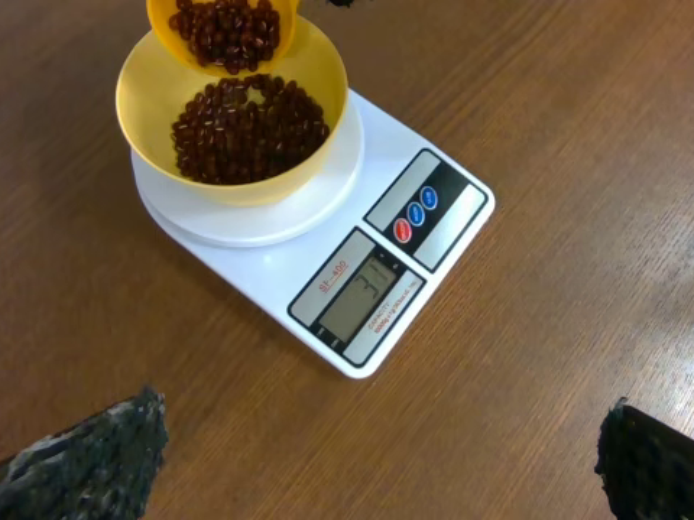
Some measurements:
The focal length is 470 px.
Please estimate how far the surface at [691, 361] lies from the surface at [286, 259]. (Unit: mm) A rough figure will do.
around 266 millimeters
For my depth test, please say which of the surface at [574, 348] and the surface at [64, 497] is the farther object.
the surface at [574, 348]
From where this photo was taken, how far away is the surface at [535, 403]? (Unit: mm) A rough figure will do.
around 277 millimeters
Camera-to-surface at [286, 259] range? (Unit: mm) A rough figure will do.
around 286 millimeters
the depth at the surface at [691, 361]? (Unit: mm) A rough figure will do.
around 282 millimeters
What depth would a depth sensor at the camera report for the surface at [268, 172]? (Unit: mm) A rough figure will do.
around 284 millimeters
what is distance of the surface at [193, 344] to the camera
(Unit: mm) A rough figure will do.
around 295 millimeters
